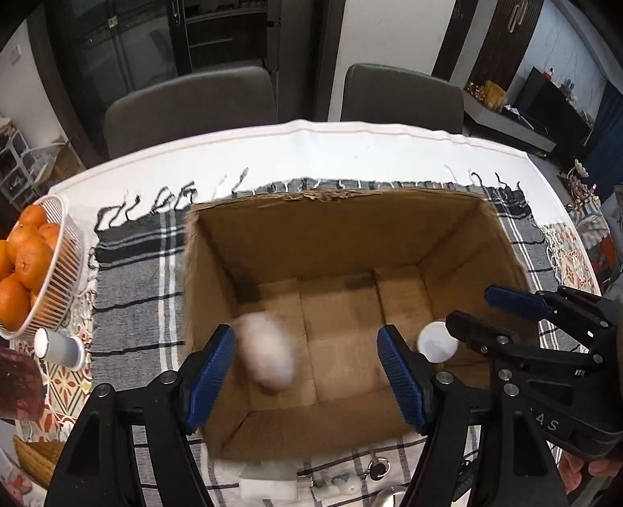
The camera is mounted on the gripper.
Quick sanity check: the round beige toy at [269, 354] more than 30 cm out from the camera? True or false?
False.

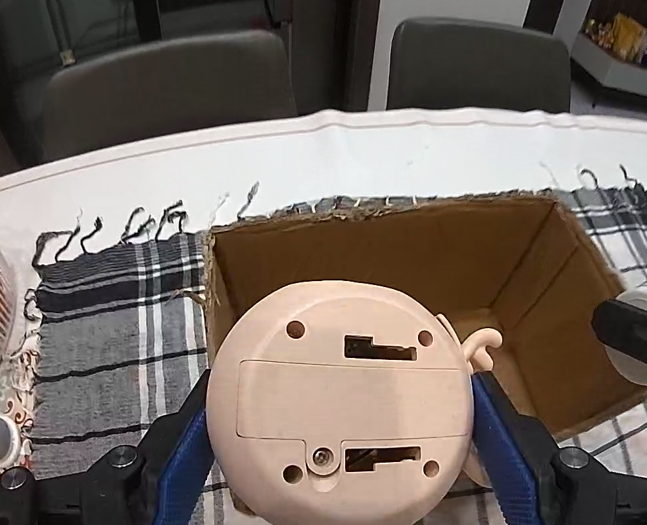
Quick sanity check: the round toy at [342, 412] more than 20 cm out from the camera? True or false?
False.

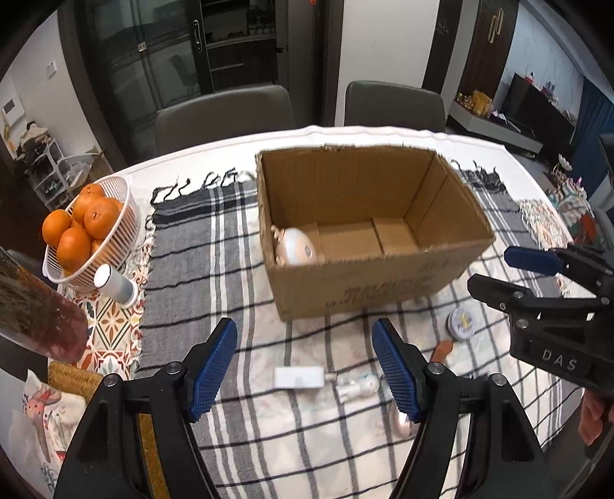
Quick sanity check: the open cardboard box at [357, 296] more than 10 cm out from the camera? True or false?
True.

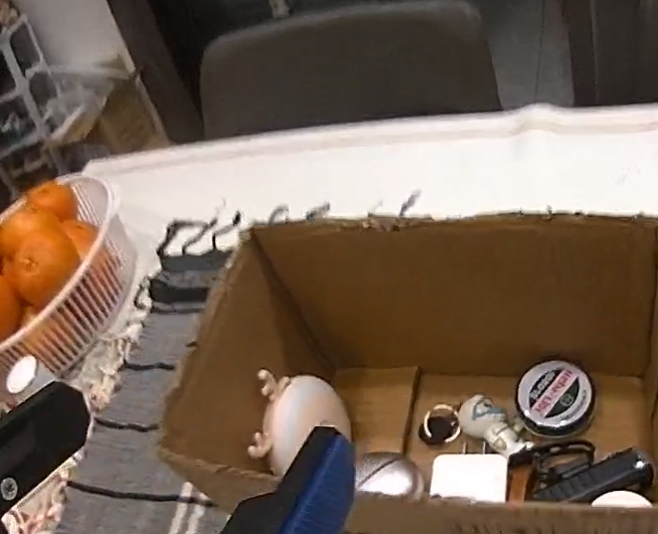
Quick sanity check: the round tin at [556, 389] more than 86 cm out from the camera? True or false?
False.

